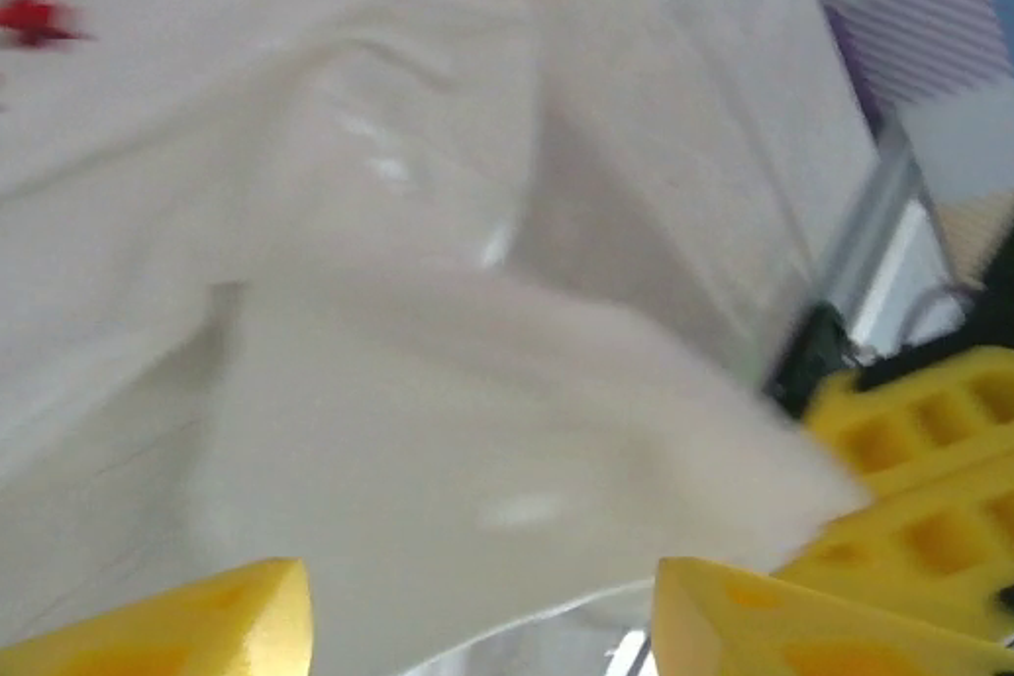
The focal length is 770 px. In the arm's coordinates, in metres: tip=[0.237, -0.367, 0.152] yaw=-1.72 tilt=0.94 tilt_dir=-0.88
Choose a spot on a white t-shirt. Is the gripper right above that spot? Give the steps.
White t-shirt: pixel (252, 228)
Going straight down, the gripper lands at: (121, 526)
Gap right in the picture ≈ 0.028 m
Gap up in the picture ≈ 0.080 m
Picture right, in the arm's axes = (cos(yaw), sin(yaw)) = (cos(-1.72), sin(-1.72)) = (-0.149, -0.989)
Picture up, in the arm's axes = (-sin(yaw), cos(yaw)) = (0.989, -0.149)
Move = gap right × picture right + gap up × picture up = 0.028 × (-0.149, -0.989) + 0.080 × (0.989, -0.149) = (0.075, -0.040) m
Goal = tip + move = (0.237, -0.367) + (0.075, -0.040) = (0.312, -0.407) m
Length of the move = √(0.075² + (-0.040)²) = 0.085 m
Lined up (within 0.02 m)? 0.085 ≥ 0.02, so no
